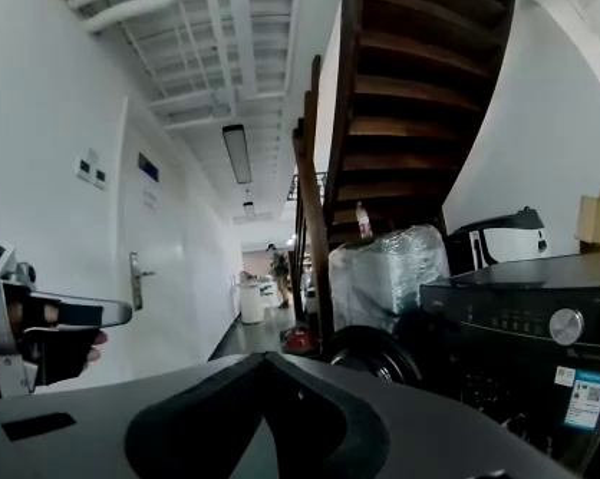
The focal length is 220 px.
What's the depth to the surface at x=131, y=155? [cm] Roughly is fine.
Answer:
105 centimetres
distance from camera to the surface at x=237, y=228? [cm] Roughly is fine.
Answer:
463 centimetres
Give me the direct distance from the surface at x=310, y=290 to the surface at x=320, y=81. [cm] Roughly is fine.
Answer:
192 centimetres
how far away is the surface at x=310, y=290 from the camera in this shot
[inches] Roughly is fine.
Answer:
89 inches
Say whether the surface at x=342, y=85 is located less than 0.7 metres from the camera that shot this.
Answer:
no
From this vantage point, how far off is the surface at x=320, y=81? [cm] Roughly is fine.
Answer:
147 centimetres
